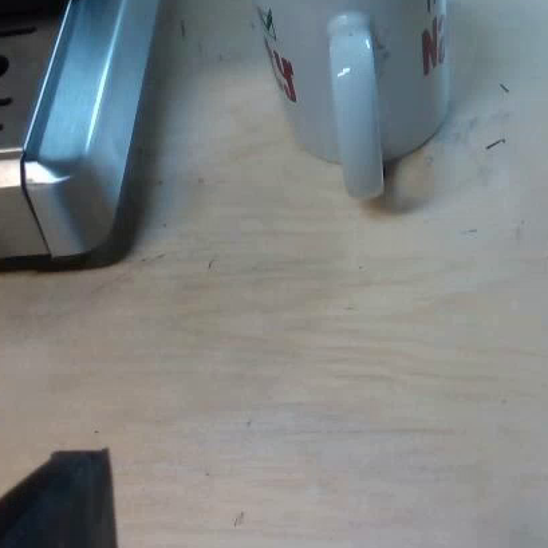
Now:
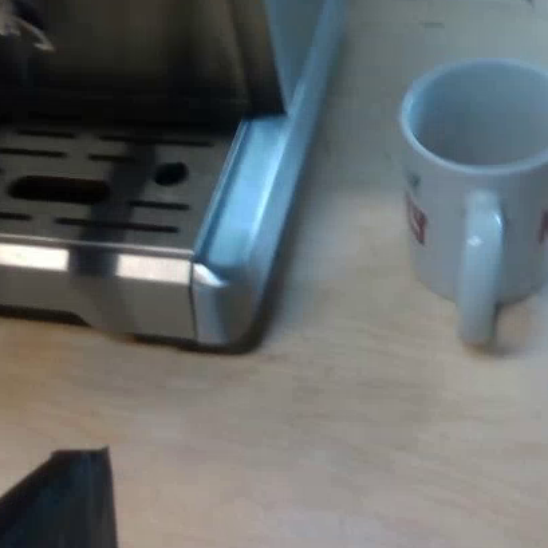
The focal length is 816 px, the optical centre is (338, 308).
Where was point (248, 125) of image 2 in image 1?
[74, 1]
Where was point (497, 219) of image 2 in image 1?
[366, 42]
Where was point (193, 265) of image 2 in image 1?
[24, 164]
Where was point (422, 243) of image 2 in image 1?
[294, 99]
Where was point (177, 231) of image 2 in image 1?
[1, 129]
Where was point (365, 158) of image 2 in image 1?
[225, 33]
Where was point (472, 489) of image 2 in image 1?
[390, 358]
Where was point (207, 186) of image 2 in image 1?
[32, 76]
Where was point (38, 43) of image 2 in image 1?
out of view
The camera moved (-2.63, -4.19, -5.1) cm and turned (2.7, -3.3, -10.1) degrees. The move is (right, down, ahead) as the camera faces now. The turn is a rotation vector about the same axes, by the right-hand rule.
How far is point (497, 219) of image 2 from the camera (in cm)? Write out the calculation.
Same point in image 1: (366, 42)
Lens distortion: small
Corrected for the turn = (366, 42) rotated by (-2.7, 3.3, 10.1) degrees = (455, 95)
Parallax in y = 95 − 219 = -124 px
Pixels from centre = 95 − 308 = -213 px
Depth = (focal length × move down − pixels from centre × move ahead) / parallax = (816 × (-4.19) − (-213) × (-5.1)) / (-124) = (-3419.04 − 1086.3) / (-124) = -4505.34 / (-124) = 36.3 cm
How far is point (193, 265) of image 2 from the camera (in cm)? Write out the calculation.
Same point in image 1: (24, 164)
Lens distortion: small
Corrected for the turn = (24, 164) rotated by (-2.7, 3.3, 10.1) degrees = (105, 158)
Parallax in y = 158 − 265 = -107 px
Pixels from centre = 158 − 308 = -150 px
Depth = (focal length × move down − pixels from centre × move ahead) / parallax = (816 × (-4.19) − (-150) × (-5.1)) / (-107) = (-3419.04 − 765) / (-107) = -4184.04 / (-107) = 39.1 cm
